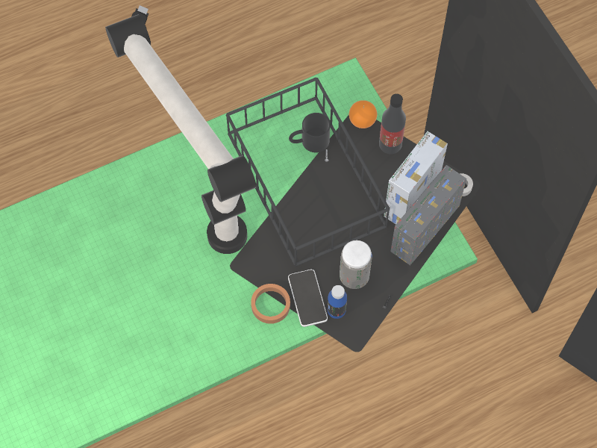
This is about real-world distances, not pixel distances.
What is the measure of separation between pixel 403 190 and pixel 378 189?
0.387 feet

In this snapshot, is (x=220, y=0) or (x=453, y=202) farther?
(x=220, y=0)

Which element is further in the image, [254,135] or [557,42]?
[254,135]

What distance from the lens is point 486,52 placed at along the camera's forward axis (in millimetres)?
3407

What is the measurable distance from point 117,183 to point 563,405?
4.824 ft

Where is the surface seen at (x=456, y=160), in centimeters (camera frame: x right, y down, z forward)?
(48.3, -19.5, 398.5)

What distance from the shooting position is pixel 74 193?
130.99 inches

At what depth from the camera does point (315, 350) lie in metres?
3.88

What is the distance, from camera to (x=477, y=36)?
3.41m

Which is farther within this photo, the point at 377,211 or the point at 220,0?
the point at 220,0

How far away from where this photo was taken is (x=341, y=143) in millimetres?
3378

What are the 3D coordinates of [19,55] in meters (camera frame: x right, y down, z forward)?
(-0.924, -0.557, 4.307)

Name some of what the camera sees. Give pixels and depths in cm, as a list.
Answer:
- mug (313, 133): 339.7 cm

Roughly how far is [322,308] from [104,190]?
64.2cm

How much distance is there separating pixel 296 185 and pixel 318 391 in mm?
768

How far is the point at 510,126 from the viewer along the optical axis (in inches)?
136.34

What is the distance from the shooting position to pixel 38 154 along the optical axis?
4.15 metres

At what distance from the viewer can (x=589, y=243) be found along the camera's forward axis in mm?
4026
